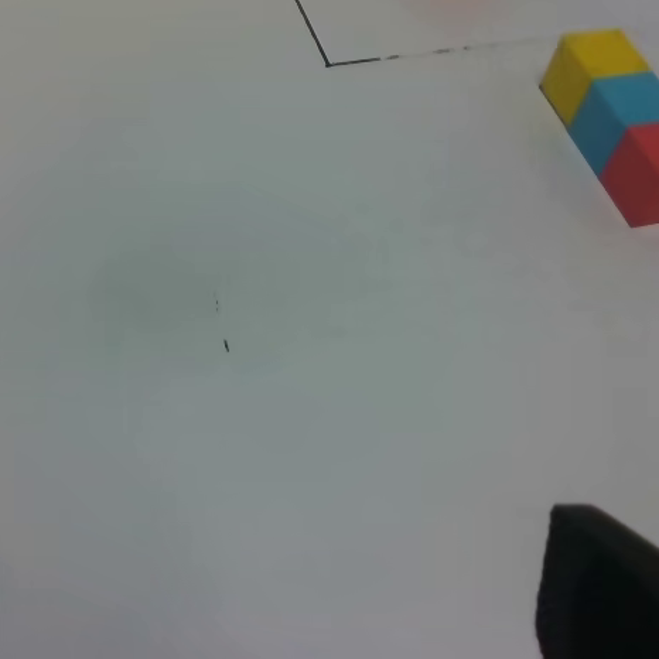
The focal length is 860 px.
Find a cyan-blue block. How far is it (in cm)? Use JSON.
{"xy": [625, 101], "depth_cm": 46.8}
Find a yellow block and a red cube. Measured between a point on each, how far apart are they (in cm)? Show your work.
Yellow block: at (587, 57), depth ≈ 48.9 cm
Red cube: at (646, 177), depth ≈ 45.1 cm
Gap across the image ≈ 7.6 cm
Depth gap = 48.9 − 45.1 = 3.8 cm
Straight-line distance = √(gap across the image² + depth gap²) = √(7.6² + 3.8²) = 8.5 cm
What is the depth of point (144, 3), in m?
0.556
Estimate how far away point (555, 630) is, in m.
0.119
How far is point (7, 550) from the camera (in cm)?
34.7
